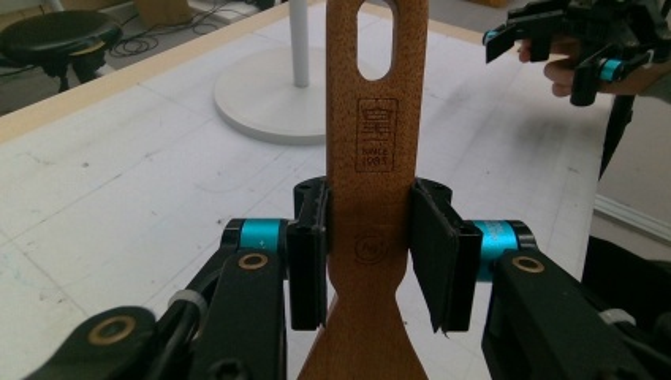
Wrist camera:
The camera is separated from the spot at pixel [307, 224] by 3 inches.
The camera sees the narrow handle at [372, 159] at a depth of 4 inches.
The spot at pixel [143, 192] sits 12 inches from the camera.
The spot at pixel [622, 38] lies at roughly 11 inches from the camera.
